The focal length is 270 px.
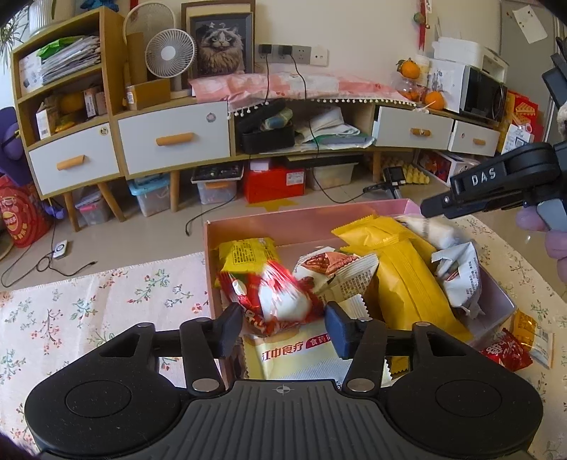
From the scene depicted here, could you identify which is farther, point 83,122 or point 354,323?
point 83,122

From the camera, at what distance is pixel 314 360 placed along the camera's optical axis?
0.497 feet

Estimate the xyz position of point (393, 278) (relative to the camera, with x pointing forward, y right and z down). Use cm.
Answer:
(18.3, 8.0, 2.5)

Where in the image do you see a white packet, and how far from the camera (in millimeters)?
[461,272], 179 millimeters

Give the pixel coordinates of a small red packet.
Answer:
(505,354)

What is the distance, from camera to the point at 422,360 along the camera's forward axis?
6.7 centimetres

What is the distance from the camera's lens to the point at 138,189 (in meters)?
0.850

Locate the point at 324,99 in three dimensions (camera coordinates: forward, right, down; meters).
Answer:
(0.832, 0.142, -0.516)

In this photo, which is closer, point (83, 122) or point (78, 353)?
point (78, 353)

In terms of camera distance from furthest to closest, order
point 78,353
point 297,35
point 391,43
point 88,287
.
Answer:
point 391,43
point 297,35
point 88,287
point 78,353

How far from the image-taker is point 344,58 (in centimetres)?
98.2

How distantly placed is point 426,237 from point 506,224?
1.249m

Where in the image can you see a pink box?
[269, 223]

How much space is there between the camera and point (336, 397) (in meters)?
0.055

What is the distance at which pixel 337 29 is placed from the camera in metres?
0.880

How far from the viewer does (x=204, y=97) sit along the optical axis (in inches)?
28.07

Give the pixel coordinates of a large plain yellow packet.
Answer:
(400,269)

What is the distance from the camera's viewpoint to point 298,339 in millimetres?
161

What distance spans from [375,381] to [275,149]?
0.906 meters

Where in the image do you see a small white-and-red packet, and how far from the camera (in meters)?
(333, 269), 0.193 meters

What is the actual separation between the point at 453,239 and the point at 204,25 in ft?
3.564

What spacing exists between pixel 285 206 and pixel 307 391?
0.947m

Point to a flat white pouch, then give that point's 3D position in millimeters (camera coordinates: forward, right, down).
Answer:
(294,357), at (153, 6, 70)
